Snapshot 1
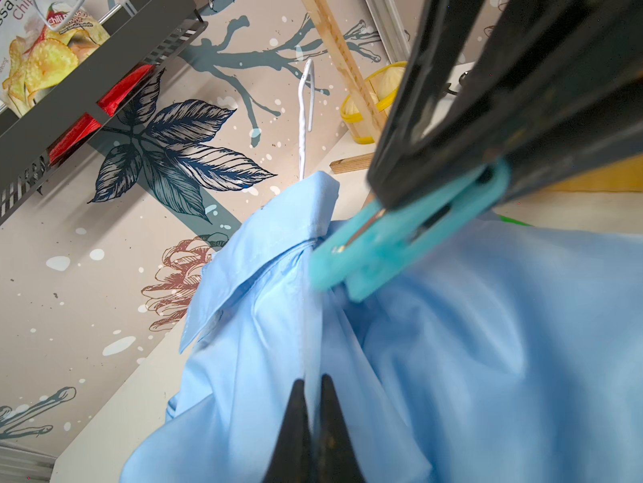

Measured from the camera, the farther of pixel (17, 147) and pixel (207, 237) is pixel (207, 237).
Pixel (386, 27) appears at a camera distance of 27 inches.
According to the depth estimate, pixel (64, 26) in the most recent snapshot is 13 inches from the camera.
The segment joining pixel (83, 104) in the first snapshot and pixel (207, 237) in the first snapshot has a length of 13 inches.
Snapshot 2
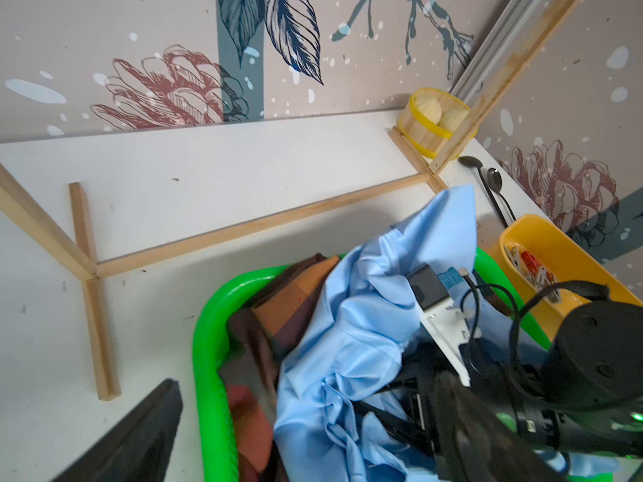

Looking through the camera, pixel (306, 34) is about 20 inches away.
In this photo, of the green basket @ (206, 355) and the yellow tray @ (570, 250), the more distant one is the yellow tray.
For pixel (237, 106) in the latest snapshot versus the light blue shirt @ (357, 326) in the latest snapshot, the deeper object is pixel (237, 106) in the latest snapshot.
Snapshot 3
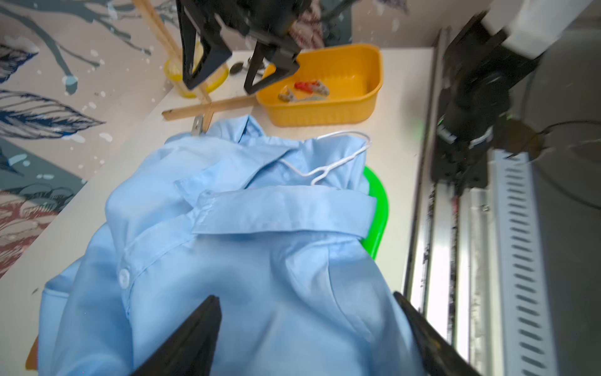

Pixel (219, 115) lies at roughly 21 inches from the camera.
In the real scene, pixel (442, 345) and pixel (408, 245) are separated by 10 inches, point to point.
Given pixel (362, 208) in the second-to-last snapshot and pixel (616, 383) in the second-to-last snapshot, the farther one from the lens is pixel (362, 208) in the second-to-last snapshot.
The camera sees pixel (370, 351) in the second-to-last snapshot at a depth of 9 inches.
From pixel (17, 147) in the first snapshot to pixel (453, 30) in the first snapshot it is 18 inches.
